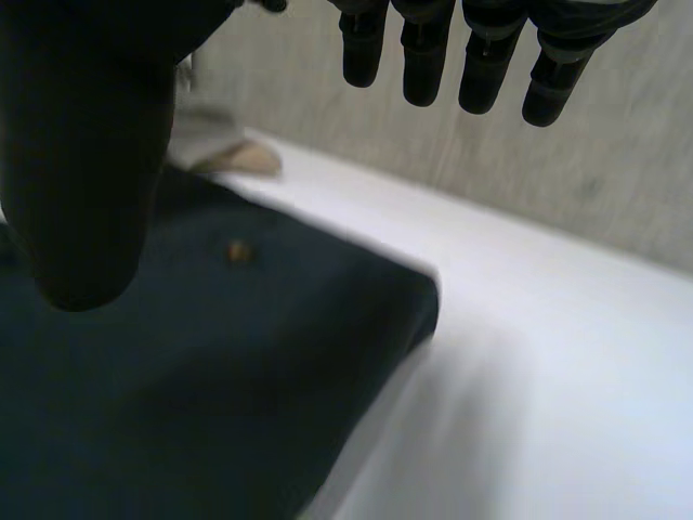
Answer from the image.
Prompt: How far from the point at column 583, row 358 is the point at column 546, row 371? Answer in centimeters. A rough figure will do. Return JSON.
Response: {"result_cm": 4}

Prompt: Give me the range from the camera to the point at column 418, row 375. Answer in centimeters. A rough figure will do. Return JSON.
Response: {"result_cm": 26}

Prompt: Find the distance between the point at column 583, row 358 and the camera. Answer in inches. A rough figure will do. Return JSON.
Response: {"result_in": 12}

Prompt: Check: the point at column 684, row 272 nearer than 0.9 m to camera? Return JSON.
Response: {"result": true}

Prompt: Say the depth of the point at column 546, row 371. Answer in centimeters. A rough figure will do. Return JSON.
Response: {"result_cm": 29}

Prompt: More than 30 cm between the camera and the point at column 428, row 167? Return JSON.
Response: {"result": true}

